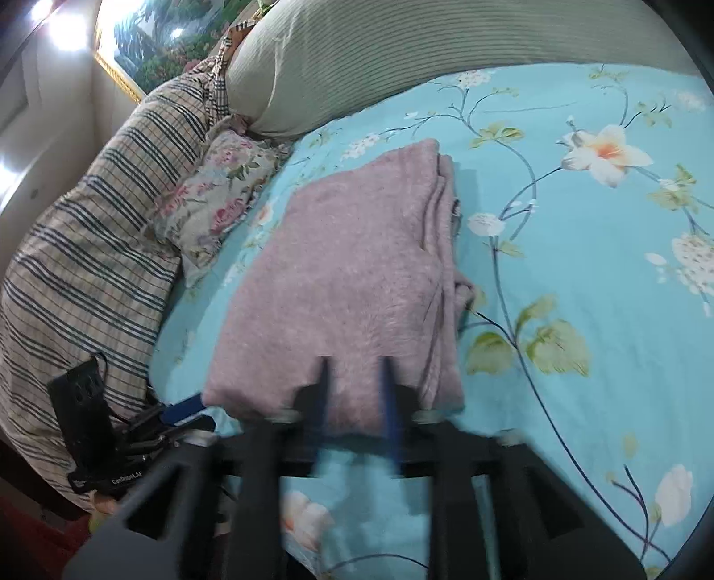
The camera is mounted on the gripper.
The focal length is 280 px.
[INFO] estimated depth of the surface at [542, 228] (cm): 18
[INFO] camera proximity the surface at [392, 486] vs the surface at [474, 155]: surface at [392, 486]
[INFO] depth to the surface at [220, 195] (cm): 58
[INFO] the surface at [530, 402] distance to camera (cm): 12
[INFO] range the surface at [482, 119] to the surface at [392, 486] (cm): 41
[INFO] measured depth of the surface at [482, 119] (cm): 29
